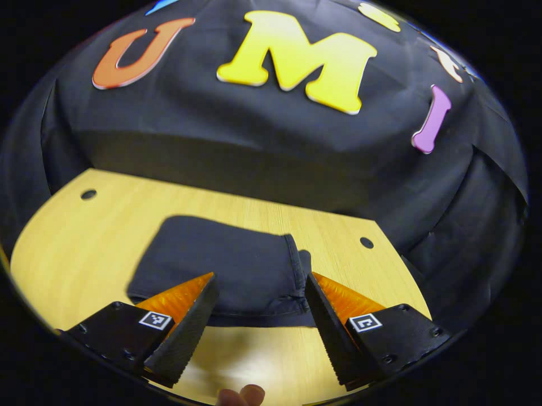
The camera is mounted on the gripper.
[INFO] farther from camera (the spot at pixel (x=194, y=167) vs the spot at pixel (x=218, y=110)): the spot at pixel (x=194, y=167)
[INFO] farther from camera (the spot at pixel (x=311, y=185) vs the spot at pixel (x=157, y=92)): the spot at pixel (x=311, y=185)
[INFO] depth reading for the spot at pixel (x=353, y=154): 44.6 cm
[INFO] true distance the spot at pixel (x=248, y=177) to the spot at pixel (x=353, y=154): 29.8 cm
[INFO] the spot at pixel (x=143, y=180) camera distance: 47.2 cm
